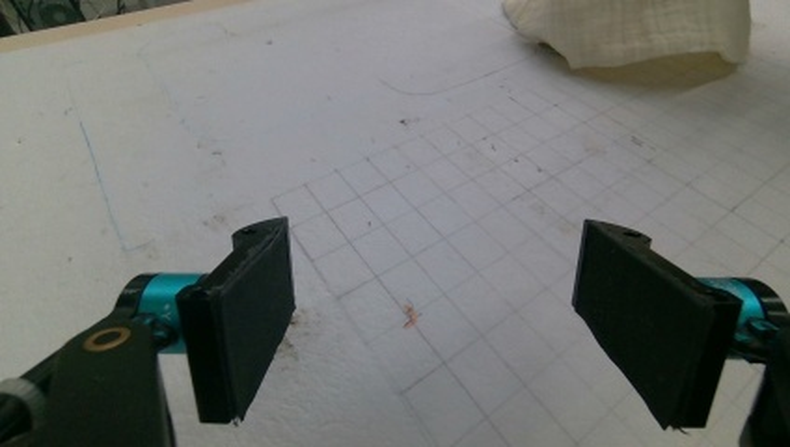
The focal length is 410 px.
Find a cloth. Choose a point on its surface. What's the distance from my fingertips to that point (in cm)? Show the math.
Where the fingertips would meet: pixel (429, 250), depth ≈ 11.4 cm
Cloth: pixel (643, 32), depth ≈ 29.5 cm
Ahead = object depth - fingertip depth = 29.5 - 11.4 = 18.1 cm
Right of the fingertips ≈ 17.3 cm
Down from the fingertips ≈ -14.8 cm
Total distance = sqrt(ahead^2 + right^2 + down^2) = sqrt(18.1^2 + 17.3^2 + (-14.8)^2) = 29.1 cm
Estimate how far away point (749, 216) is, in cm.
21.3
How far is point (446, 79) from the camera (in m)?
0.299
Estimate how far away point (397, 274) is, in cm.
18.3
